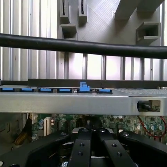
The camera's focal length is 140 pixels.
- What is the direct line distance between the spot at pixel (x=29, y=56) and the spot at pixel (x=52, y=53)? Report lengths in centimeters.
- Around 5.0 centimeters, point to point.
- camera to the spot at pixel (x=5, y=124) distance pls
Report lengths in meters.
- I'd say 0.196 meters.
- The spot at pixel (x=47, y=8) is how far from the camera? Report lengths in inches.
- Its depth is about 11.2 inches.
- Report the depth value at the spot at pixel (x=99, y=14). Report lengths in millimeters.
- I'd say 280 millimeters.
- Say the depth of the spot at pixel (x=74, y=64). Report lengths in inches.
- I'd estimate 11.3 inches.
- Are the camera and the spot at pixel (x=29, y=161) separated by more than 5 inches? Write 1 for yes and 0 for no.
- 0
